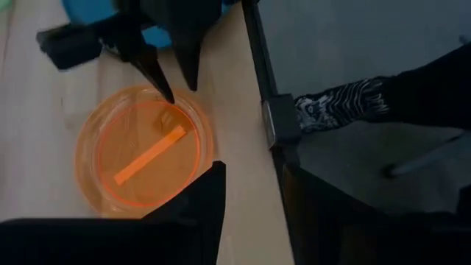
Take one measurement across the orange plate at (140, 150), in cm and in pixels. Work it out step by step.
True size ≈ 15.0 cm
Edges: (81, 187), (199, 108)
Size in the image = √((199 - 81)² + (187 - 108)²) = 142 px
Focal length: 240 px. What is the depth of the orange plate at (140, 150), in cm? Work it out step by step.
Distance = focal length × true size / size in the image = 240 × 15.0 / 142 = 25.4 cm
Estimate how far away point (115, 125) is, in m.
0.265
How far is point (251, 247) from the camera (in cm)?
22.9
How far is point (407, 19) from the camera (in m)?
1.055
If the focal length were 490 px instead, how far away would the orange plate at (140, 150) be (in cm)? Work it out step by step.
Distance = focal length × true size / size in the image = 490 × 15.0 / 142 = 51.8 cm
